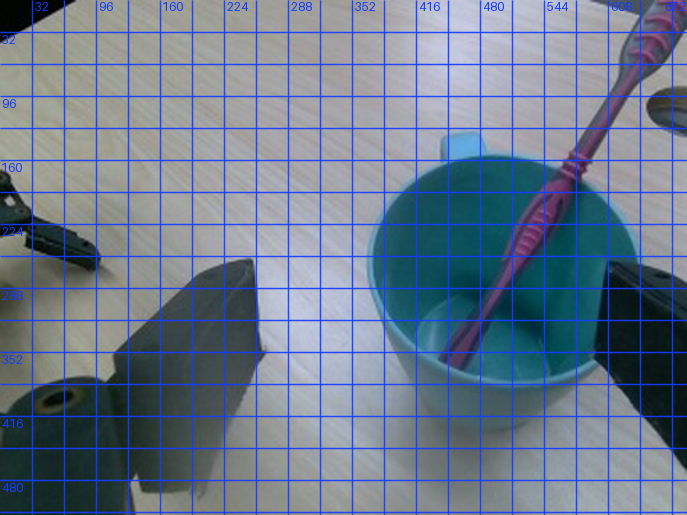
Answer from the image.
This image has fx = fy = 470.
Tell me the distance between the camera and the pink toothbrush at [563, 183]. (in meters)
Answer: 0.153
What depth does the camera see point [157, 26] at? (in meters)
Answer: 0.455
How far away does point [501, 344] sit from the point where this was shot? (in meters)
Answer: 0.227
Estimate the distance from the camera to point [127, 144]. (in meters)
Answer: 0.368
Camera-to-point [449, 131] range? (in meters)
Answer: 0.316
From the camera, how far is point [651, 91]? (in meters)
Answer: 0.306
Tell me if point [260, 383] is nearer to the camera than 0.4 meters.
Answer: Yes.
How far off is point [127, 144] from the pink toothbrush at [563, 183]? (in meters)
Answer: 0.326
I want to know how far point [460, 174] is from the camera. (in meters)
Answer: 0.175
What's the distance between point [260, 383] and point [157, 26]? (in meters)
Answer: 0.377
